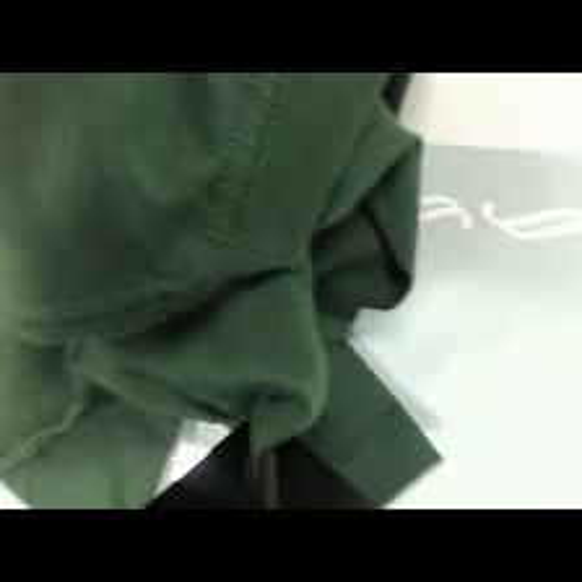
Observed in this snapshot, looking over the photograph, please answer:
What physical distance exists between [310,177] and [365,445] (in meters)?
0.096

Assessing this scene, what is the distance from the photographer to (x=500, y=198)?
0.540 feet

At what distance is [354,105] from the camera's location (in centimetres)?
15.0

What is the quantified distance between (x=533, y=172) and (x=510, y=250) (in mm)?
21

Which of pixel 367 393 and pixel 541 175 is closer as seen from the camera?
pixel 541 175

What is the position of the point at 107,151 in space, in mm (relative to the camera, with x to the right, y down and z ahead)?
(-38, -46, 157)

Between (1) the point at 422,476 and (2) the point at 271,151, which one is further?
(1) the point at 422,476

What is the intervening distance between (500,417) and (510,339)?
2.5 centimetres

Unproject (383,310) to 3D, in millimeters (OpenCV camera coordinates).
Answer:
(42, -4, 189)

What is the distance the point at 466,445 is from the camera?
7.38 inches

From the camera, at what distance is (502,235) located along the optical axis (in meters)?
0.166

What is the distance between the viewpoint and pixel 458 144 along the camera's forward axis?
0.545 ft

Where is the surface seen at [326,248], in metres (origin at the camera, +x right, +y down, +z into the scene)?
(0.022, -0.022, 0.174)

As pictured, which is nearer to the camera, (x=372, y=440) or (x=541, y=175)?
(x=541, y=175)

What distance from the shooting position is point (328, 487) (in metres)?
0.143

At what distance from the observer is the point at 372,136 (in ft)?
0.521

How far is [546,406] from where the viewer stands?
172 mm

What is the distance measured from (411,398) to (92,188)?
4.61 inches

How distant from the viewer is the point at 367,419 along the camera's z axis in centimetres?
20.2

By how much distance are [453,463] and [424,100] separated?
11.1cm
